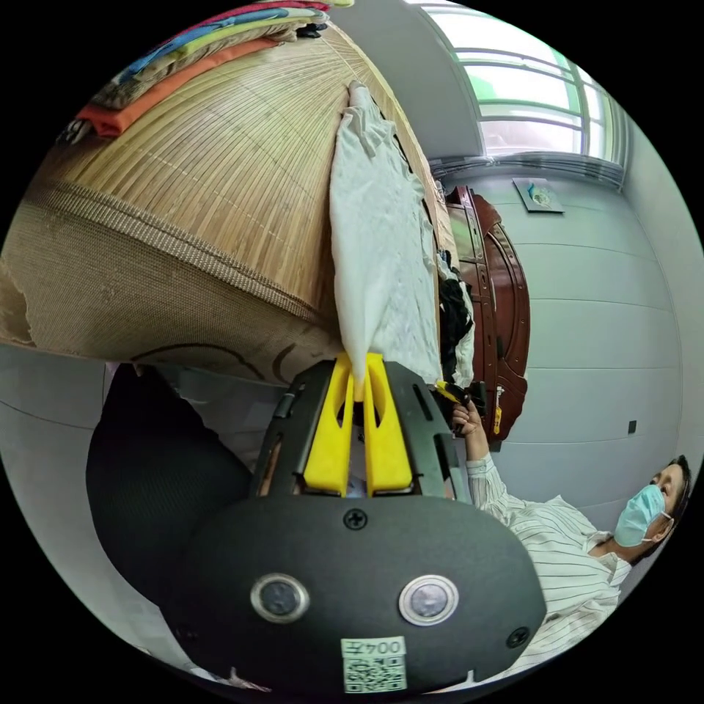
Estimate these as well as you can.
Checking: how far is pixel 532,383 from my camera right now (m)? Just the number. 1.74
Pixel 244,326 or pixel 432,352: which one is farther away from the camera? pixel 432,352
is pixel 501,453 nearer to camera compared to pixel 197,323
(Y/N) N.
What depth does the camera see pixel 477,348 at (m)? Just the number. 1.81
How far back from the lens is pixel 520,327 (m)? Just the number. 1.82
